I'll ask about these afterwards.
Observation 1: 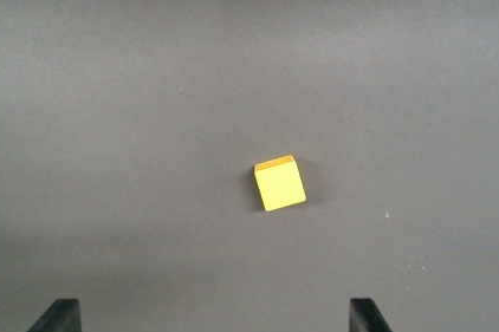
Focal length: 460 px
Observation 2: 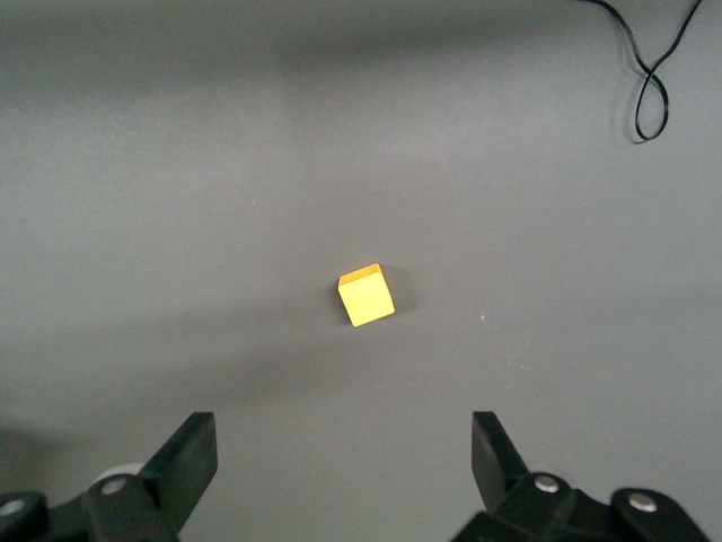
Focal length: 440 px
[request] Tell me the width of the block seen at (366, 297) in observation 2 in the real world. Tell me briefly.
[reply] That'd be about 5.4 centimetres.
